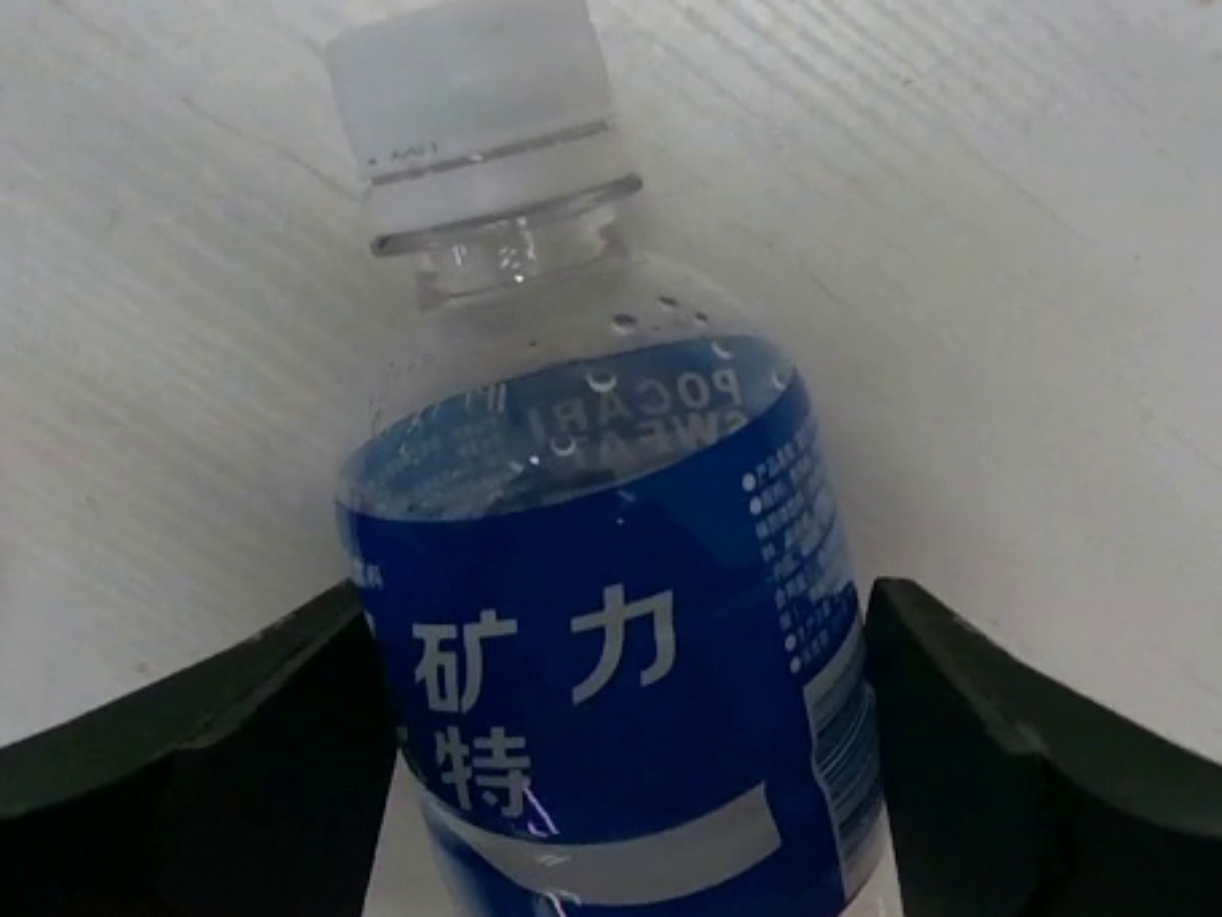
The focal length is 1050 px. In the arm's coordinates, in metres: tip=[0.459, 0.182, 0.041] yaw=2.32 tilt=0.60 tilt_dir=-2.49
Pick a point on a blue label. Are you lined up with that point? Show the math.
Blue label: pixel (623, 655)
Where the gripper would land if lowered vertically: (642, 602)
Offset right in the image ~ -0.003 m
Offset up in the image ~ 0.010 m (measured parallel to the ground, though from here the point appears below the landing spot)
Image right, in the arm's axes = (cos(yaw), sin(yaw)) = (cos(2.32), sin(2.32)) = (-0.681, 0.732)
Image up, in the arm's axes = (-sin(yaw), cos(yaw)) = (-0.732, -0.681)
Move = offset right * image right + offset up * image up = -0.003 * (-0.681, 0.732) + 0.010 * (-0.732, -0.681) = (-0.005, -0.009) m
Target = tip + move = (0.459, 0.182) + (-0.005, -0.009) = (0.454, 0.173) m
Distance to move = sqrt((-0.005)**2 + (-0.009)**2) = 0.010 m
Lined up (within 0.02 m)? 0.010 < 0.02, so yes
